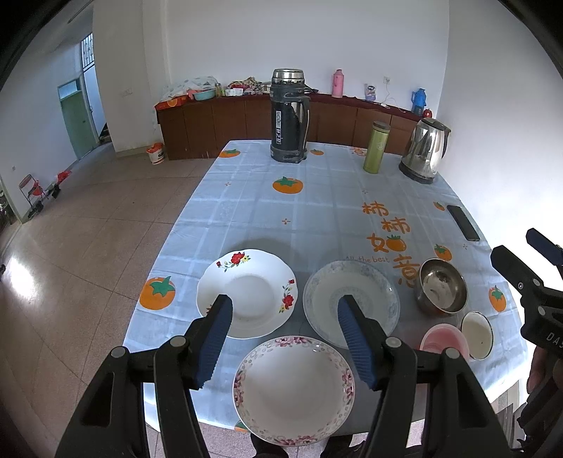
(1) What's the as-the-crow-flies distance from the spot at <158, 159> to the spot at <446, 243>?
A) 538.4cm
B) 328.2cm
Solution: B) 328.2cm
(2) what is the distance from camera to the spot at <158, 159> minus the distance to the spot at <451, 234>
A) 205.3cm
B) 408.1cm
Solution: A) 205.3cm
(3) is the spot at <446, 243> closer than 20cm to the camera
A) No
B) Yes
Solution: A) No
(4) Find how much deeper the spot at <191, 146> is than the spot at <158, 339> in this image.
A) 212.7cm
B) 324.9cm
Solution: A) 212.7cm
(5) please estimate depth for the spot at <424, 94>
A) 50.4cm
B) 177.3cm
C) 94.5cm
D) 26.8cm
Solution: B) 177.3cm
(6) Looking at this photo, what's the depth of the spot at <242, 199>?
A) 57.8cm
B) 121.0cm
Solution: A) 57.8cm
